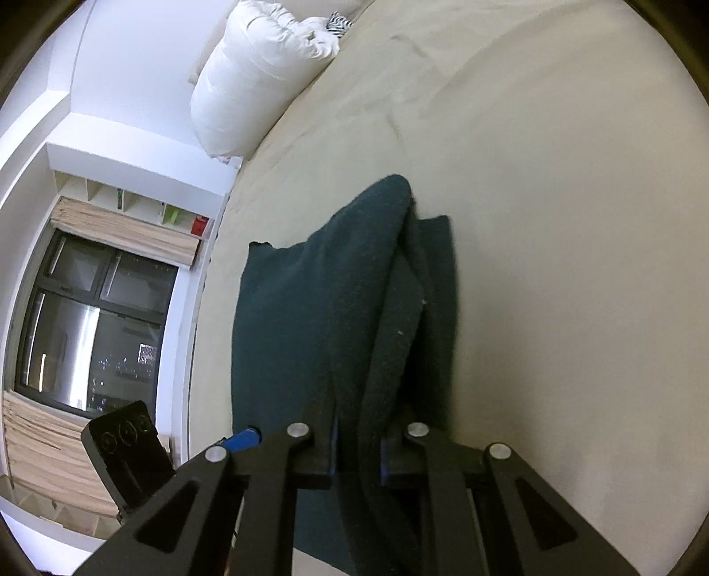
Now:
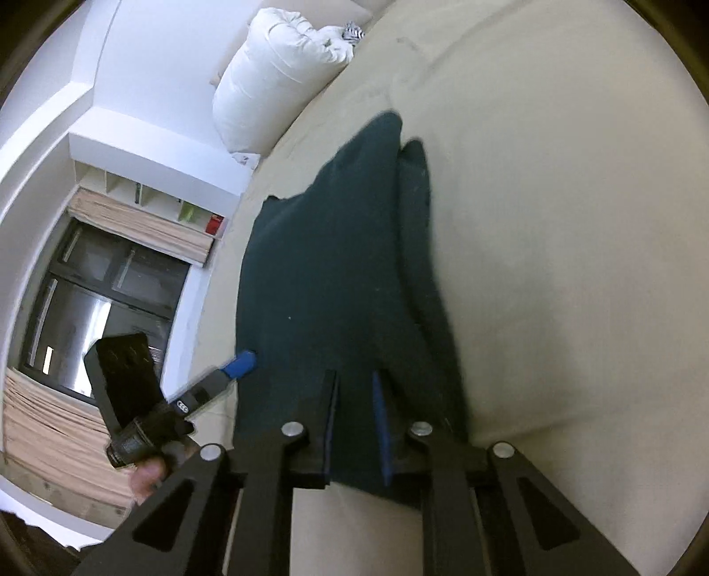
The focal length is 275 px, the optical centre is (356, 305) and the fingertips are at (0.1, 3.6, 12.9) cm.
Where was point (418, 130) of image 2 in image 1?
[429, 177]
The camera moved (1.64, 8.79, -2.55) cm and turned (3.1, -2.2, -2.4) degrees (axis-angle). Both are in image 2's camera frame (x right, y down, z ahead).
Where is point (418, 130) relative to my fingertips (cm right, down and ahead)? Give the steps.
Same point in image 1: (429, 177)
Lens distortion: too large to triangulate
Depth by eye ~ 21.4 cm
Right of the camera ~ 5.7 cm
Down from the camera ~ -16.3 cm
From the fingertips = (right, down, depth) - fingertips = (5.7, -16.3, 21.4) - (0.1, 3.6, 12.9) = (5.6, -19.9, 8.5) cm
Between the fingers? no
